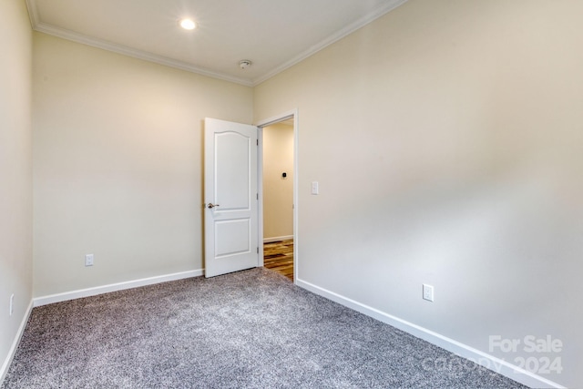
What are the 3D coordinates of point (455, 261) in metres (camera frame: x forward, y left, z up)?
(1.95, -1.14, -0.46)

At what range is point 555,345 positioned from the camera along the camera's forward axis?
156 centimetres

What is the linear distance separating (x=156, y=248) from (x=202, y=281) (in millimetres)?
683

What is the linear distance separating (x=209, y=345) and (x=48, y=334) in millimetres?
1279

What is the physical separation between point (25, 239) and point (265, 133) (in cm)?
414

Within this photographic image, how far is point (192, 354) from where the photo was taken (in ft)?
6.36

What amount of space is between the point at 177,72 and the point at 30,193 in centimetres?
200

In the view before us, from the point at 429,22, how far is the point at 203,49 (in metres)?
2.28

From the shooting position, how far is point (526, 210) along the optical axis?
1.64 meters

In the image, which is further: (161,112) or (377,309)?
(161,112)

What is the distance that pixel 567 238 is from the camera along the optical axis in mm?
1511

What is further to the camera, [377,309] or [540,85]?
[377,309]

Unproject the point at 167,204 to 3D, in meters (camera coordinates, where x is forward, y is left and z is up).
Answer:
(3.42, 1.51, -0.12)

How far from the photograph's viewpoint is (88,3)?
92.0 inches

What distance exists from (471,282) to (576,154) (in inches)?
37.0

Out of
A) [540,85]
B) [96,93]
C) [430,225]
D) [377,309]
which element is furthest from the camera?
[96,93]

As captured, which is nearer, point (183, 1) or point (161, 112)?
point (183, 1)

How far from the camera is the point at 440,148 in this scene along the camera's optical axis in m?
2.03

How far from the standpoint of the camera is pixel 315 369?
70.3 inches

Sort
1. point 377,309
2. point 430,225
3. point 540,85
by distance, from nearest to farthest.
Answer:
point 540,85 < point 430,225 < point 377,309

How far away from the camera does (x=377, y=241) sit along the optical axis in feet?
8.05

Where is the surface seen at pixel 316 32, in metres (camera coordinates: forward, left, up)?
(2.77, -0.25, 1.60)

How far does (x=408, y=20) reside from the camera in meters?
2.21
